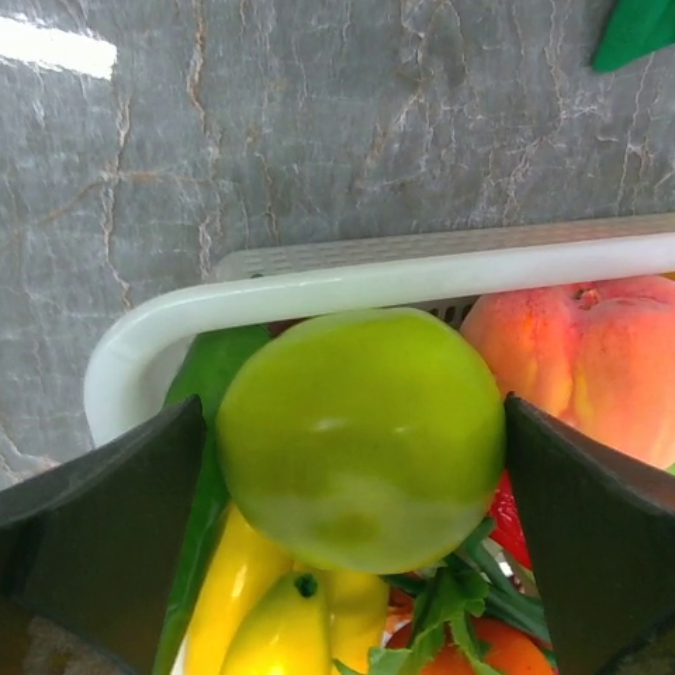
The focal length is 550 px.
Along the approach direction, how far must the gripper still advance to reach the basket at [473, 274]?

3.5 cm

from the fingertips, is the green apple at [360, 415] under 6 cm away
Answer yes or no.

yes

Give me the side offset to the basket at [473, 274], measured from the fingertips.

3.5 cm right

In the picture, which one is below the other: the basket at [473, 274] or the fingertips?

the fingertips

